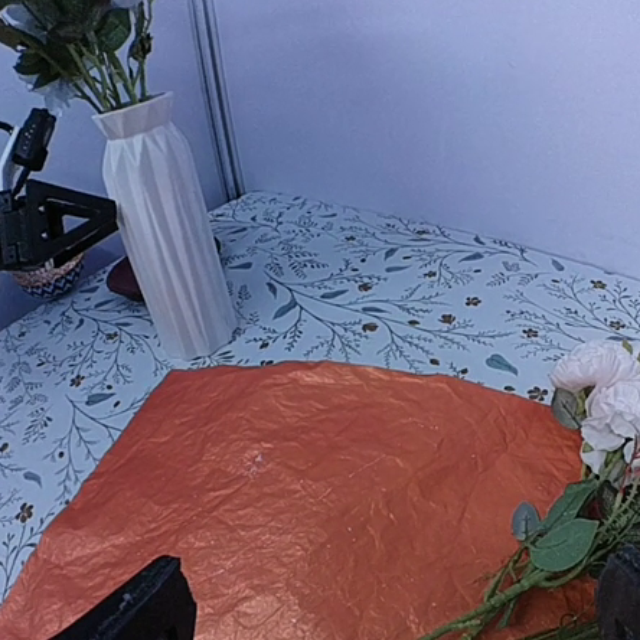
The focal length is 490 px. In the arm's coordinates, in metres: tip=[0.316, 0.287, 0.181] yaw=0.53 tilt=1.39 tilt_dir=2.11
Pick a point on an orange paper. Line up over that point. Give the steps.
Orange paper: pixel (333, 502)
Where the gripper would land: below the image
Gap right in the image ≈ -0.046 m
Gap up in the image ≈ 0.130 m
Image right, in the arm's axes = (cos(yaw), sin(yaw)) = (cos(0.53), sin(0.53)) = (0.863, 0.506)
Image up, in the arm's axes = (-sin(yaw), cos(yaw)) = (-0.506, 0.863)
Move = gap right × image right + gap up × image up = -0.046 × (0.863, 0.506) + 0.130 × (-0.506, 0.863) = (-0.105, 0.089) m
New position = tip + move = (0.316, 0.287) + (-0.105, 0.089) = (0.211, 0.376) m
Length of the move = √((-0.105)² + 0.089²) = 0.138 m
Lined up before moving (within 0.02 m)? 0.138 ≥ 0.02, so no
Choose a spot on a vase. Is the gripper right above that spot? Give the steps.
Vase: pixel (150, 175)
Where the gripper would land: below the image
Gap right in the image ≈ -0.187 m
Gap up in the image ≈ 0.309 m
Image right, in the arm's axes = (cos(yaw), sin(yaw)) = (cos(0.53), sin(0.53)) = (0.863, 0.506)
Image up, in the arm's axes = (-sin(yaw), cos(yaw)) = (-0.506, 0.863)
Move = gap right × image right + gap up × image up = -0.187 × (0.863, 0.506) + 0.309 × (-0.506, 0.863) = (-0.318, 0.172) m
New position = tip + move = (0.316, 0.287) + (-0.318, 0.172) = (-0.002, 0.459) m
Length of the move = √((-0.318)² + 0.172²) = 0.362 m
Lined up (within 0.02 m)? 0.362 ≥ 0.02, so no
